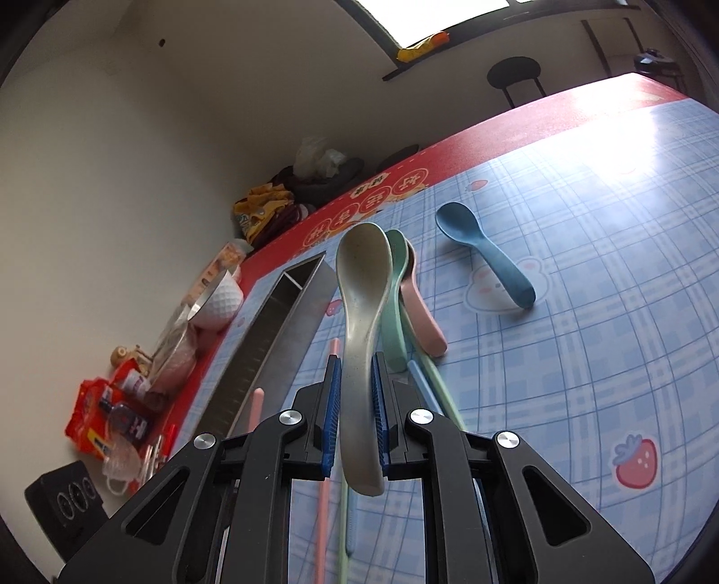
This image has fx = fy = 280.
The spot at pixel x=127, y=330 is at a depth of 64.2cm.
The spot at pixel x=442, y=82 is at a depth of 85.5cm.
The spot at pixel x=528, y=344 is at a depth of 14.0cm.
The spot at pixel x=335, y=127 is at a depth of 111.8cm.
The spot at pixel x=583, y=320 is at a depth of 12.1cm.
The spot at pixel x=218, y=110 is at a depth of 110.5cm.
